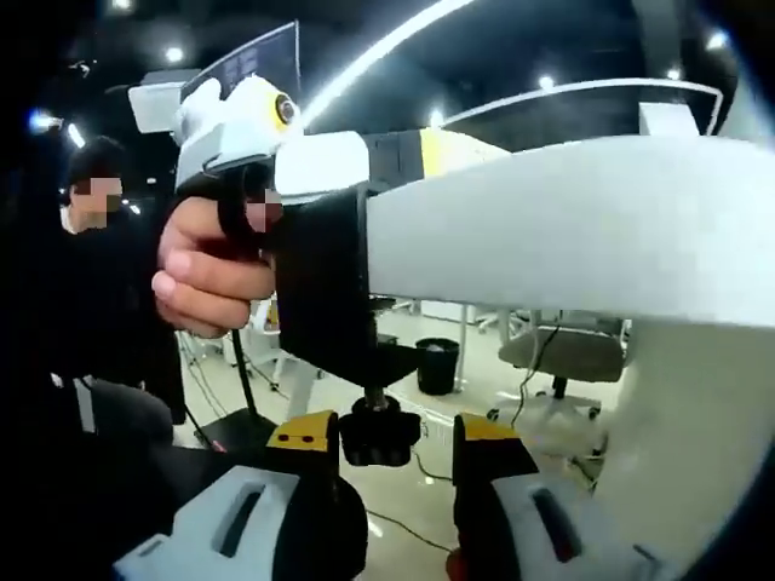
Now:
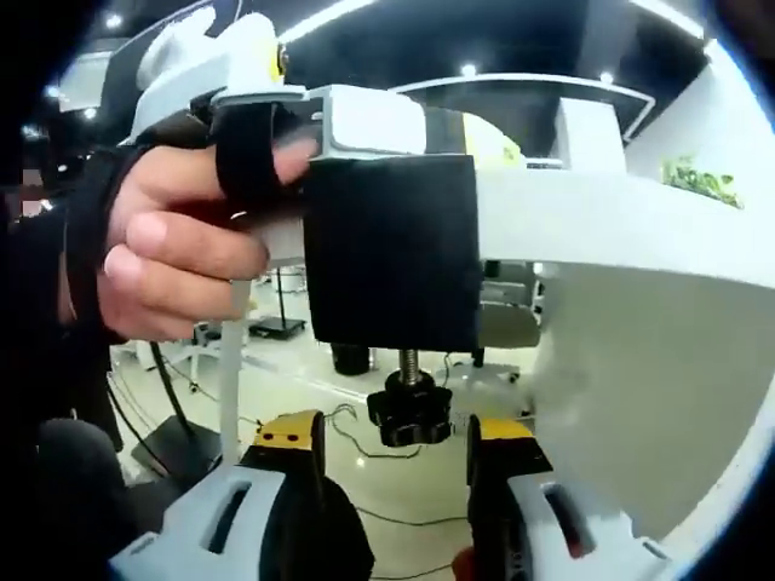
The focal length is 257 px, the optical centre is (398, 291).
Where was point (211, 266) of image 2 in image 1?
[225, 290]
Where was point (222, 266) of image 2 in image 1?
[235, 290]
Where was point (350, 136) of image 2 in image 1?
[292, 185]
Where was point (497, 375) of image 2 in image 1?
[575, 409]
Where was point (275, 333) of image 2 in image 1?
hidden
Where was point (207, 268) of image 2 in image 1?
[223, 290]
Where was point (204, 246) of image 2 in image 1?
[219, 272]
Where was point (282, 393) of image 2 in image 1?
hidden
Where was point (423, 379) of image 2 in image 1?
[389, 406]
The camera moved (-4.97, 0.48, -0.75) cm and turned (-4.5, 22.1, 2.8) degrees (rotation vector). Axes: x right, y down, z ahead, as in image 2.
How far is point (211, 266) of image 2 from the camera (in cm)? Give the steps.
Same point in image 1: (225, 290)
Lens distortion: too large to triangulate
Depth ≈ 7.2 cm
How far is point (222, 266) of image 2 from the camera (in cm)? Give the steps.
Same point in image 1: (235, 290)
Lens distortion: too large to triangulate
Depth ≈ 7.5 cm
